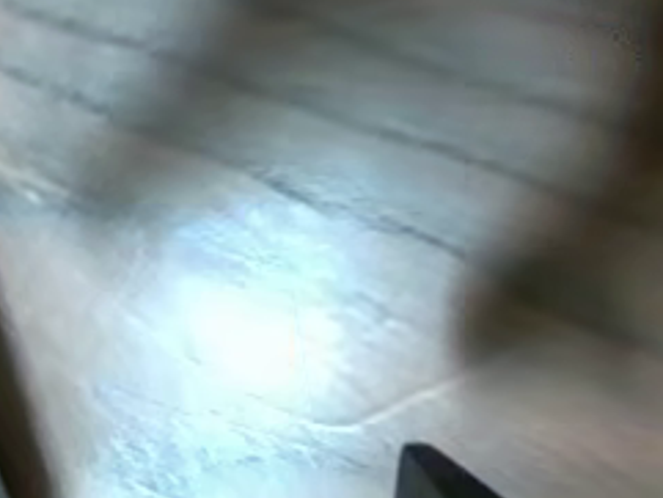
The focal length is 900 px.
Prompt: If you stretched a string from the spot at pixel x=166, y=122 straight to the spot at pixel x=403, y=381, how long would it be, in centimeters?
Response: approx 4 cm

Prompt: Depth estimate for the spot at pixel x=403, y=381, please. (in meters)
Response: The camera is 0.11 m from the spot at pixel x=403, y=381.

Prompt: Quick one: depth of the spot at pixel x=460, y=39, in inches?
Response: I'd say 3 in.

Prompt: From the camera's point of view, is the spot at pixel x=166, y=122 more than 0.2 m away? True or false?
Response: false

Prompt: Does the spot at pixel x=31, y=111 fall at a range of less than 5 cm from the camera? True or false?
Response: false

